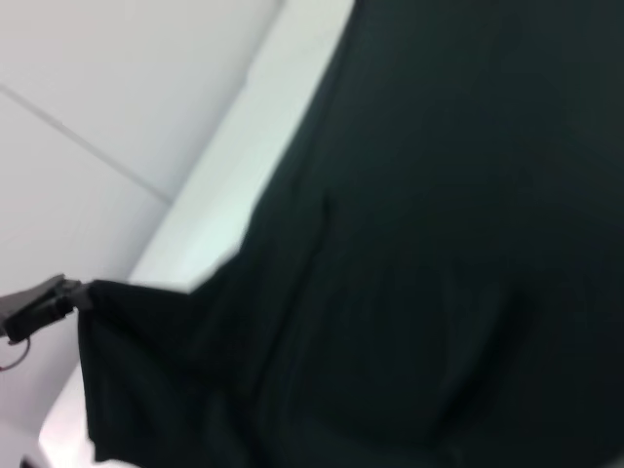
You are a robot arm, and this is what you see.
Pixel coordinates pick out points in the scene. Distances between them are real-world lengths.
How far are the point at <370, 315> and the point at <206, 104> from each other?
689 mm

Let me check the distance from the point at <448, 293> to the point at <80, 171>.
709 mm

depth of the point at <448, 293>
380 mm

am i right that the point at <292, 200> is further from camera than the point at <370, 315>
yes

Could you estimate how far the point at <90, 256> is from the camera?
933 mm

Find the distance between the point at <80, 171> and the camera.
913 mm

